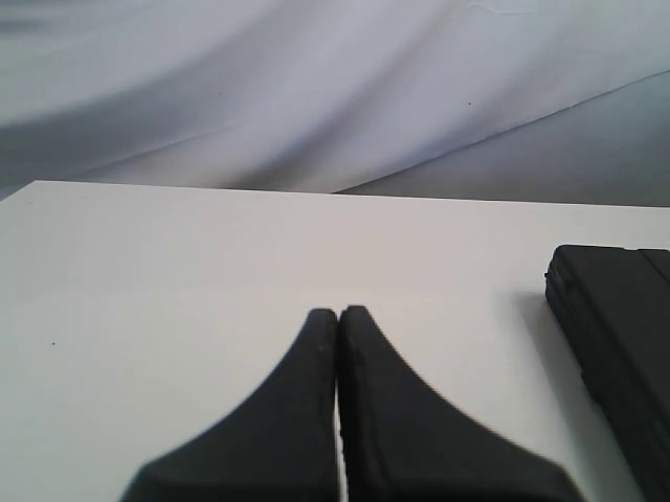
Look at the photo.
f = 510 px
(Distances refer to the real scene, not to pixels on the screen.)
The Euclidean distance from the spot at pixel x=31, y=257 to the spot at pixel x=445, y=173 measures 68.0 centimeters.
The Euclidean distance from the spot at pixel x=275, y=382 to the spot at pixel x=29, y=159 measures 105.0 centimeters.
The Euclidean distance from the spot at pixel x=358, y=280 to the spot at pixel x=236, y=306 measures 12.3 centimeters.
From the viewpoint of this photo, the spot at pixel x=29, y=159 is 96.3 centimeters away.
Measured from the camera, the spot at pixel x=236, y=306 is 47.1 centimeters away.
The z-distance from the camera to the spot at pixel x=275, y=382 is 8.2 centimeters.
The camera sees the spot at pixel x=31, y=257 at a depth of 54.4 centimeters.
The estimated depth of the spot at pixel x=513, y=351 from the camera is 42.0 centimeters.
